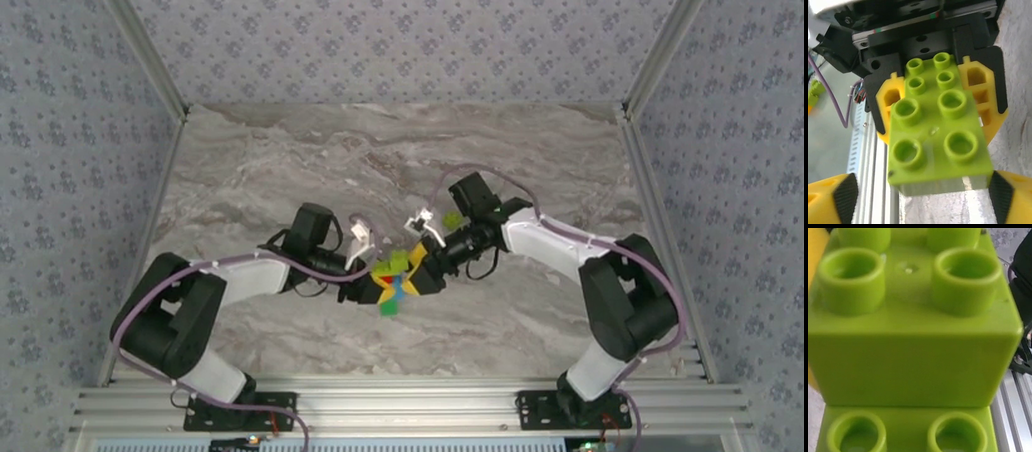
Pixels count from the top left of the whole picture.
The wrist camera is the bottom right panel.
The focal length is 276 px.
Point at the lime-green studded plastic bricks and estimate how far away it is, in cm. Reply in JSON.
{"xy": [907, 331], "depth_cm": 4.3}
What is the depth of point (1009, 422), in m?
0.298
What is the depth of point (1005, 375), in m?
0.357
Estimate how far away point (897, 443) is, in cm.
5.2
